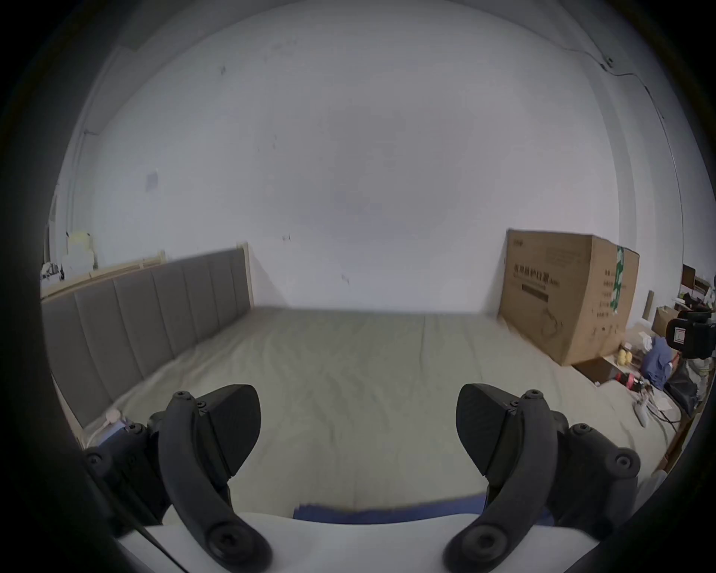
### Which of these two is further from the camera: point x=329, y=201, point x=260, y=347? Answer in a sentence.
Point x=329, y=201 is the more distant one.

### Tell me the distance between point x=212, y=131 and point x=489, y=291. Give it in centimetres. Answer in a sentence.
The distance is about 209.0 cm.

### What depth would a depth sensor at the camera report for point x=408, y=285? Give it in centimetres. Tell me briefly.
About 112.7 cm from the camera.

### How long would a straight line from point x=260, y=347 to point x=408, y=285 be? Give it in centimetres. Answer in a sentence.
My estimate is 79.3 cm.

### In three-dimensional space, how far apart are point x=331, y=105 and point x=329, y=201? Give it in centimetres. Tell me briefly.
Around 59.6 cm.

